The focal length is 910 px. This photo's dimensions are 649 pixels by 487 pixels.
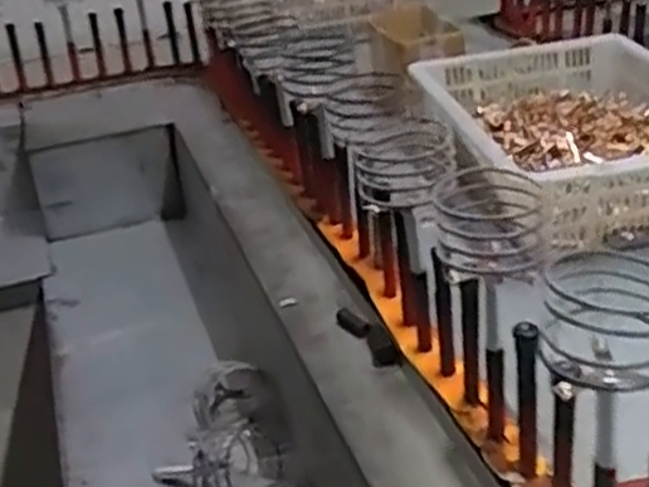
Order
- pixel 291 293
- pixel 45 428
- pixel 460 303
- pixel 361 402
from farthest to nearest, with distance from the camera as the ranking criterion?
pixel 45 428, pixel 291 293, pixel 361 402, pixel 460 303

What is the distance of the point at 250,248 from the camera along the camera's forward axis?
3.937ft

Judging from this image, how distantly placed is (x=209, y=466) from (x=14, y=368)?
65.9 cm

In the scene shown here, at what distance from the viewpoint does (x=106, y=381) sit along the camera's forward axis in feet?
4.174

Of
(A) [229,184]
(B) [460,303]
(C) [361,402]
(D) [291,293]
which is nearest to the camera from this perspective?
(B) [460,303]

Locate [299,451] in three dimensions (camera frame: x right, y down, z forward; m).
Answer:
(-0.028, 0.241, 1.069)

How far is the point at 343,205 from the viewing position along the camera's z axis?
1.132 meters

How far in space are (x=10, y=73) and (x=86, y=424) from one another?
79.2 cm

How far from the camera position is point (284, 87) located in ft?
3.550

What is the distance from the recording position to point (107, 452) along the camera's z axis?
1.121 metres

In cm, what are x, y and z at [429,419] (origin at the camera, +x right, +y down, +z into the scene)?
(9.9, 16.7, 85.9)

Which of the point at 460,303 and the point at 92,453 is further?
the point at 92,453

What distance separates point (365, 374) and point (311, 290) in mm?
162

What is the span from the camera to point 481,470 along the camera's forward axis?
776mm

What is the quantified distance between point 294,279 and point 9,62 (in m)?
0.881

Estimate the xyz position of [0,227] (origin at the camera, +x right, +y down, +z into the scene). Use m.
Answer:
(-0.562, -0.029, 1.637)

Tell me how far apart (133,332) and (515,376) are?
2.330 feet

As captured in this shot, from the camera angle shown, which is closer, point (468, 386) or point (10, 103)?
point (468, 386)

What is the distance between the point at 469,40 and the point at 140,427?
43.12 inches

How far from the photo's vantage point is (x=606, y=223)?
107.2cm

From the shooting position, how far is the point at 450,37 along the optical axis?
1372 mm

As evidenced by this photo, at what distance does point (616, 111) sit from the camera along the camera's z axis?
4.034 ft

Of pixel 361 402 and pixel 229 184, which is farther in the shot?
pixel 229 184
